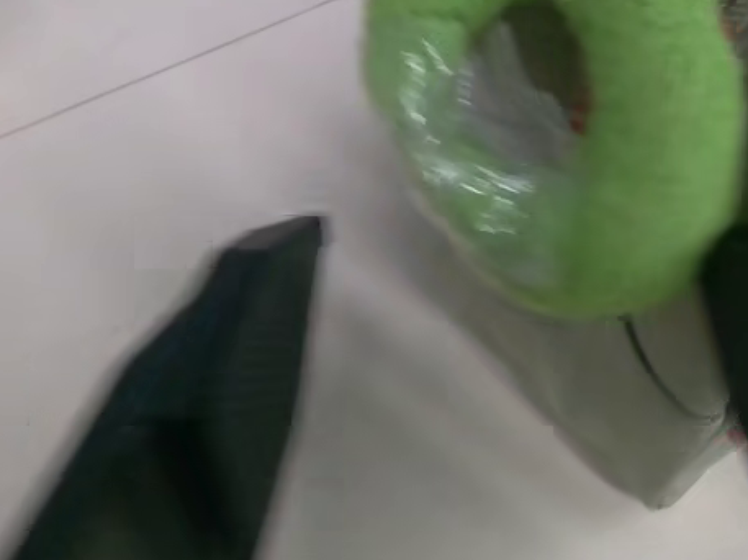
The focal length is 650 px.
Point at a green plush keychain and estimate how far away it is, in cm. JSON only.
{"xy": [603, 231], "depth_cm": 8.5}
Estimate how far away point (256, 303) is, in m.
0.072
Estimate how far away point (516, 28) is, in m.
0.093
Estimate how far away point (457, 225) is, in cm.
9.5
